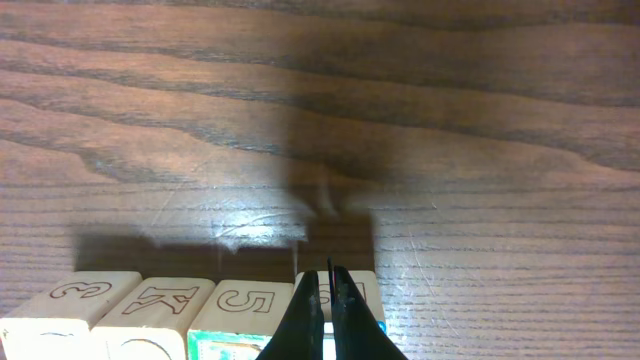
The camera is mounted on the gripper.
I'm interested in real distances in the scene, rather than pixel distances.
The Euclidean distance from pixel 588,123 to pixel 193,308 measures 6in.
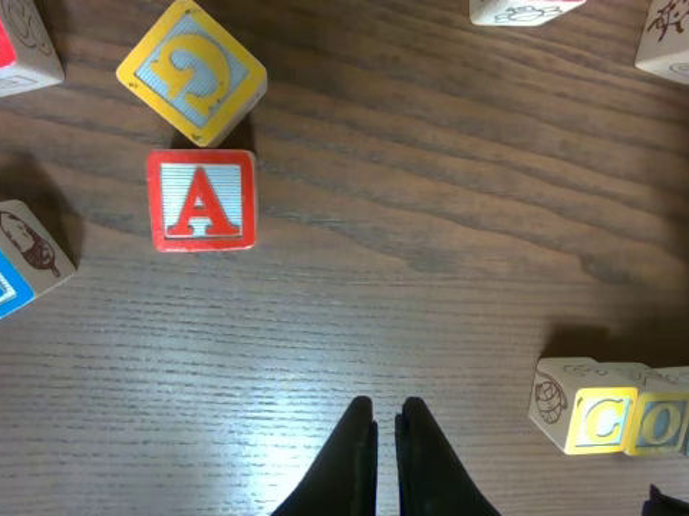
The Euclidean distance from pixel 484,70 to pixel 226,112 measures 4in.
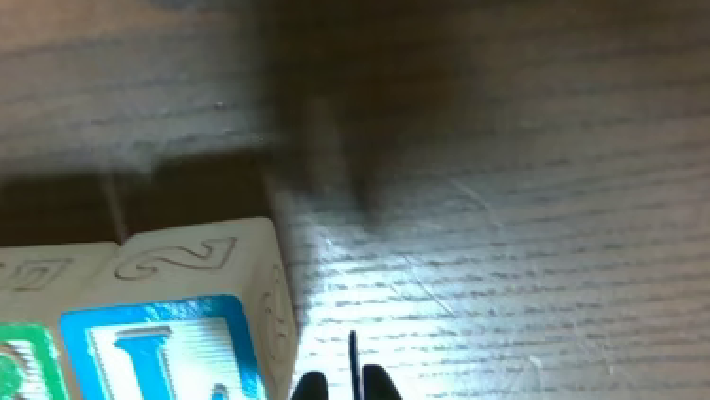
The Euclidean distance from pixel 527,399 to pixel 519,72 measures 3in.
